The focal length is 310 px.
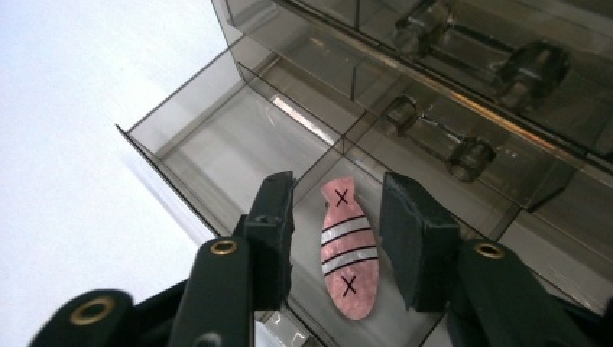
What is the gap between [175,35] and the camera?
0.683 ft

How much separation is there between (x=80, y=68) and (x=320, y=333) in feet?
0.713

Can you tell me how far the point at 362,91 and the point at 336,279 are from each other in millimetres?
68

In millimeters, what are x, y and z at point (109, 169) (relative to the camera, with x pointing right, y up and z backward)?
(-104, 2, -166)

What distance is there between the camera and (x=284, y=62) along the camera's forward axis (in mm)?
185

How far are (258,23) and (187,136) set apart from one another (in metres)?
0.073

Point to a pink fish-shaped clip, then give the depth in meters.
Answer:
(349, 253), 0.112 meters

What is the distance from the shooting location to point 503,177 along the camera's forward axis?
0.095 m

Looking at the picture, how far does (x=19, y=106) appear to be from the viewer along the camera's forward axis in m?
0.194

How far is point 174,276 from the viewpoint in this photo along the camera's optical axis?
0.452 feet

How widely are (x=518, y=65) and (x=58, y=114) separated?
0.229 metres

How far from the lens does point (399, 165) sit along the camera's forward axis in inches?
5.89

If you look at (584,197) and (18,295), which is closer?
(584,197)

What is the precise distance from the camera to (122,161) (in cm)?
16.8

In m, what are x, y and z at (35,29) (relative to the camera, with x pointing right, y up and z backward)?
(-0.196, 0.105, -0.227)

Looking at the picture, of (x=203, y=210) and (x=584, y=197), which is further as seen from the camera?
(x=203, y=210)

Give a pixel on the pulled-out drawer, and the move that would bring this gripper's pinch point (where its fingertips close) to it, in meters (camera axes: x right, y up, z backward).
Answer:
(190, 148), offset (-0.070, 0.022, -0.055)

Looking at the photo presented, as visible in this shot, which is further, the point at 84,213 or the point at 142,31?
the point at 142,31

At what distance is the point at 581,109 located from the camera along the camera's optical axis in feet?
0.215
